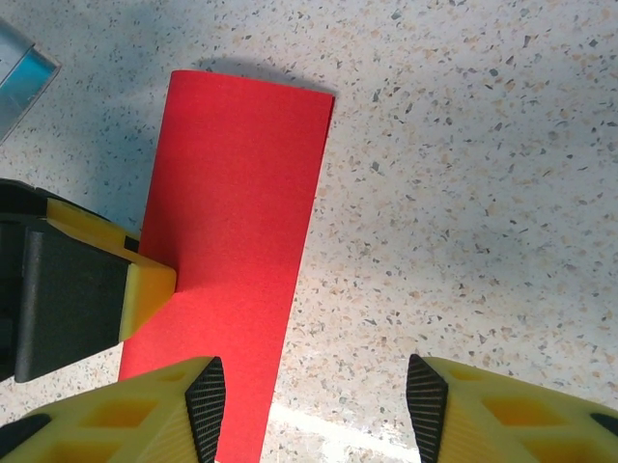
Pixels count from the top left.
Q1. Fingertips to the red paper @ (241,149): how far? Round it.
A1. The separation between the fingertips and the red paper @ (241,149) measures 13 centimetres.

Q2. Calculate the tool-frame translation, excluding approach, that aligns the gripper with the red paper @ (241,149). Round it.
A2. The sideways and vertical offset from the gripper's axis to the red paper @ (241,149) is 4 centimetres to the left and 3 centimetres up.

